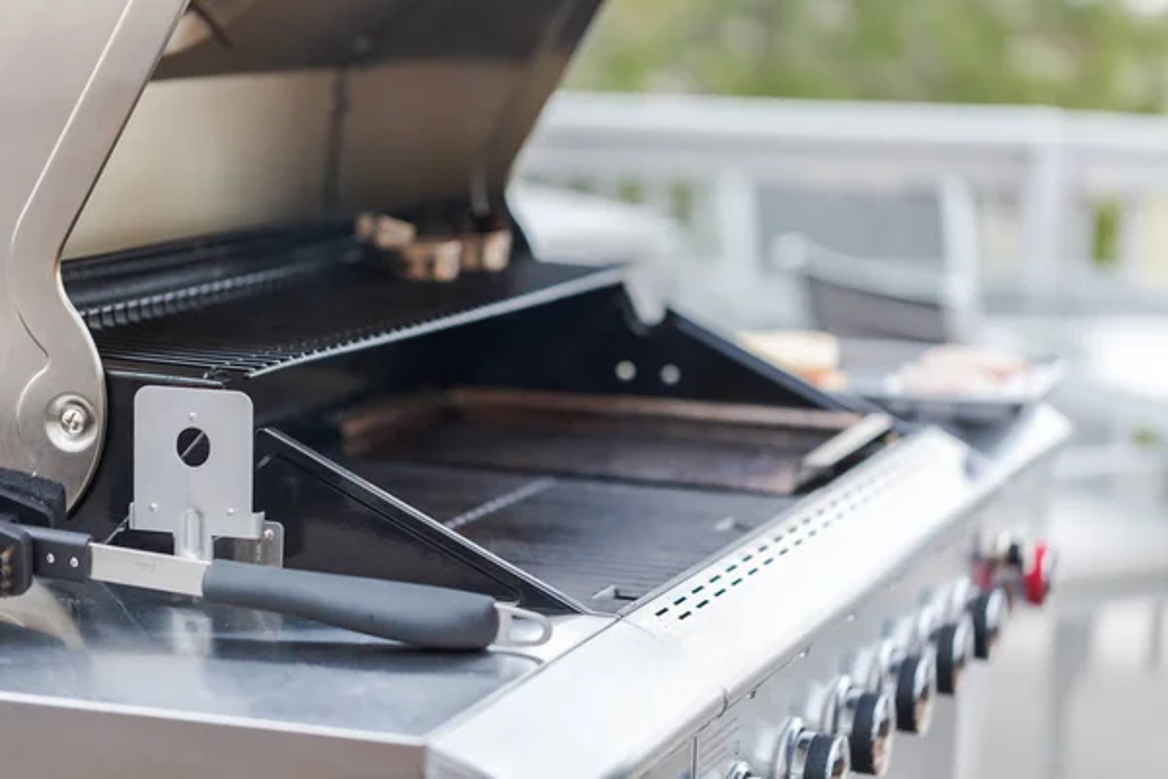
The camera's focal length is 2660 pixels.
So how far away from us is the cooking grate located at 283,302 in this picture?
It's 215.4 centimeters away.

